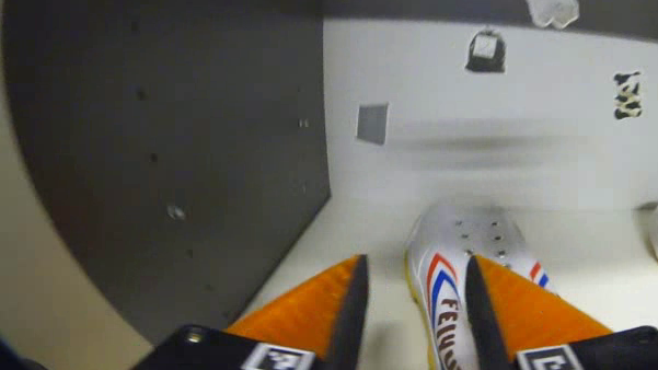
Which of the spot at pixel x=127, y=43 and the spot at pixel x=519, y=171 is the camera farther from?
spot at pixel x=519, y=171
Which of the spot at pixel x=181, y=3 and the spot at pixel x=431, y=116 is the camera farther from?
spot at pixel x=431, y=116
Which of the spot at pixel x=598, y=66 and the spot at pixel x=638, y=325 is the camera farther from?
spot at pixel x=598, y=66
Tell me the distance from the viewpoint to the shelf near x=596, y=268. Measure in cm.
22.4
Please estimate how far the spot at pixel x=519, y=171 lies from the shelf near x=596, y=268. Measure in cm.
12.3
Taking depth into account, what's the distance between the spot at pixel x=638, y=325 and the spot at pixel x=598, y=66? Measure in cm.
23.6
